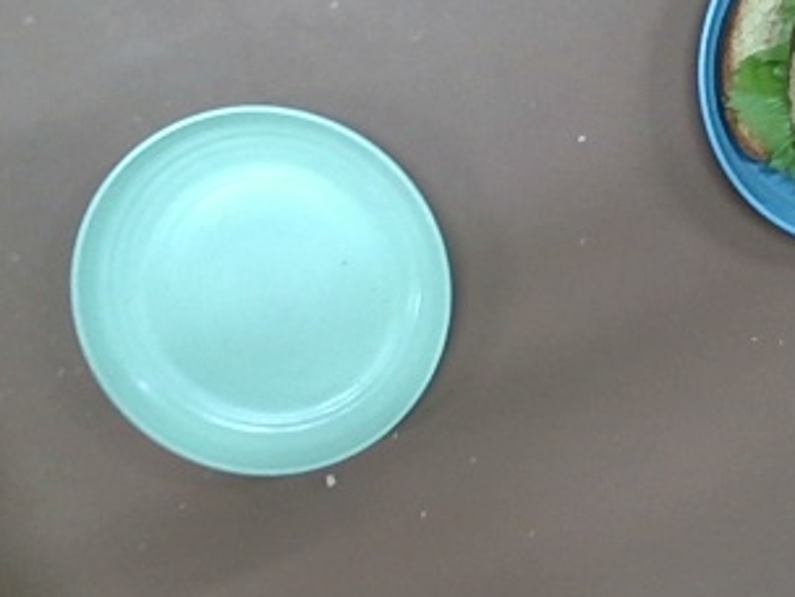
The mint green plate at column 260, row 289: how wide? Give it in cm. 19.8cm
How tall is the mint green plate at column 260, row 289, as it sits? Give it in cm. 1.9cm
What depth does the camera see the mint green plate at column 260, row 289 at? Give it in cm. 55.2cm
